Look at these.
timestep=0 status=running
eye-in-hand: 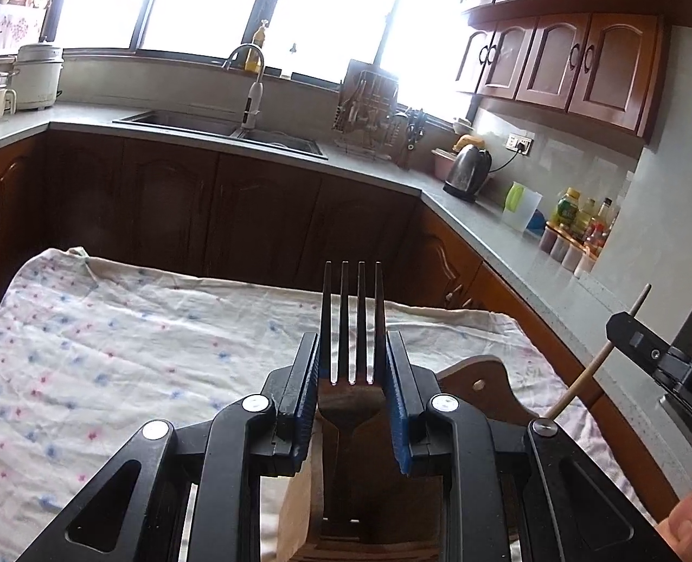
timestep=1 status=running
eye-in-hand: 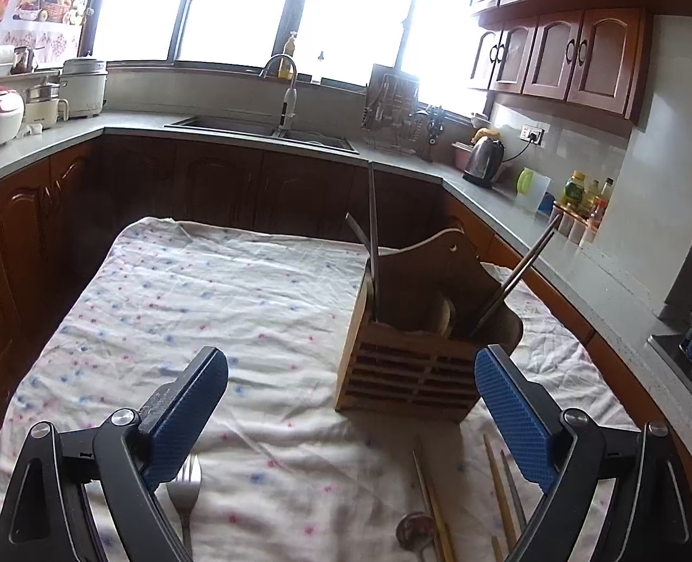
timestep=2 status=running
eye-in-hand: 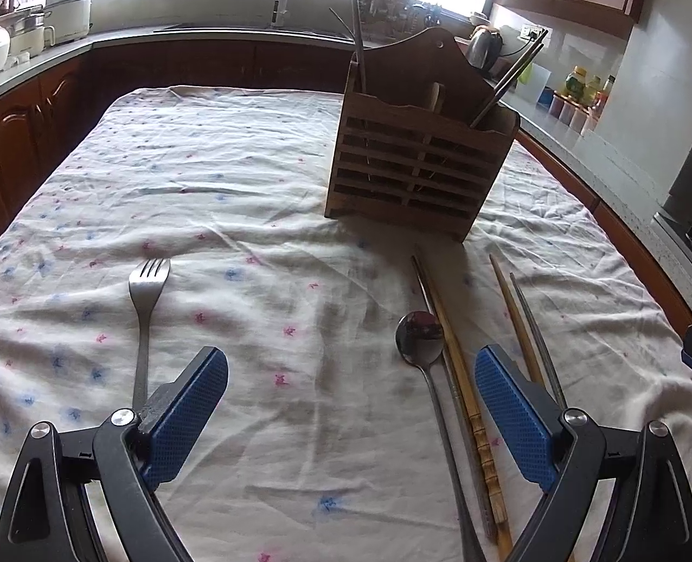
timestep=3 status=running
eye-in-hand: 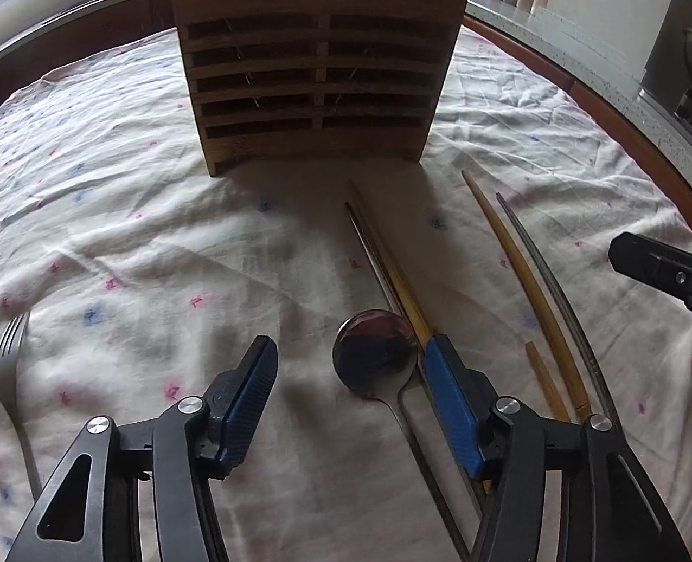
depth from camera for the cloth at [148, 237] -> 6.2 in.
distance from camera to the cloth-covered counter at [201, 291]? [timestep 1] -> 16.5 in.
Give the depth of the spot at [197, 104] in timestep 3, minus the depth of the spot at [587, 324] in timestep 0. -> -16.4 in.
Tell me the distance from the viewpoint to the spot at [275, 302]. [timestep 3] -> 5.8 in.
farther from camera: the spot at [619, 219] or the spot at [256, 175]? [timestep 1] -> The spot at [256, 175].
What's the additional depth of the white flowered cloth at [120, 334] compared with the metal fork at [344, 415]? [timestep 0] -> 7.1 in.
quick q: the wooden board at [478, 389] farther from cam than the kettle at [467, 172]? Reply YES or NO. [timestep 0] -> NO.
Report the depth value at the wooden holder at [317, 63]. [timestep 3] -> 5.6 in.
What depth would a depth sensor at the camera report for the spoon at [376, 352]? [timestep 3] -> 4.9 in.
